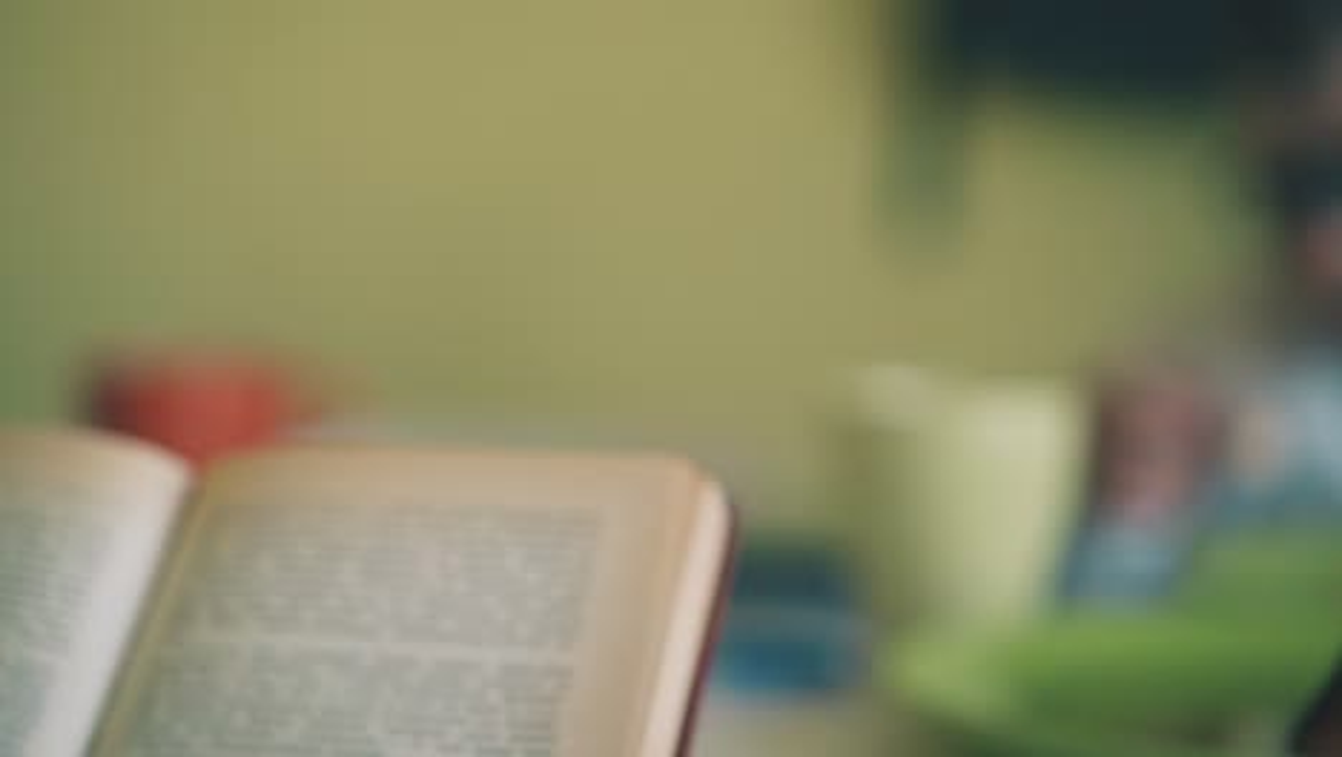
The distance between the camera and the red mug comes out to 1.143 metres.
